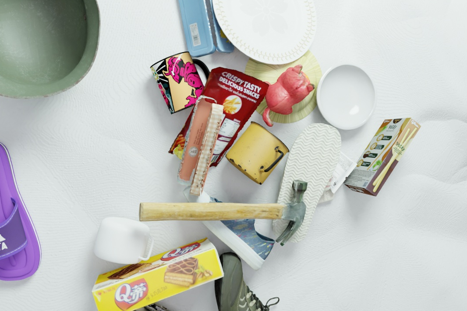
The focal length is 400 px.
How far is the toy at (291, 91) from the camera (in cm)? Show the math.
Edges: (262, 119), (308, 77)
True size ~ 12.3 cm
Size in pixels = sqrt((308 - 262)**2 + (119 - 77)**2) = 62 px
Distance from the camera = focal length * true size / size in pixels = 400 * 12.3 / 62 = 79.4 cm
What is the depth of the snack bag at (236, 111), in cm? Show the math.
Edges: (228, 69), (181, 158)
True size ~ 19.7 cm
Size in pixels = sqrt((228 - 181)**2 + (158 - 69)**2) = 101 px
Distance from the camera = focal length * true size / size in pixels = 400 * 19.7 / 101 = 78.0 cm
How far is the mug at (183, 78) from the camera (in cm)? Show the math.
Edges: (170, 55), (193, 105)
True size ~ 10.7 cm
Size in pixels = sqrt((193 - 170)**2 + (105 - 55)**2) = 55 px
Distance from the camera = focal length * true size / size in pixels = 400 * 10.7 / 55 = 77.8 cm
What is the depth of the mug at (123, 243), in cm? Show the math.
Edges: (94, 242), (153, 242)
True size ~ 11.2 cm
Size in pixels = 153 - 94 = 59 px
Distance from the camera = focal length * true size / size in pixels = 400 * 11.2 / 59 = 75.9 cm
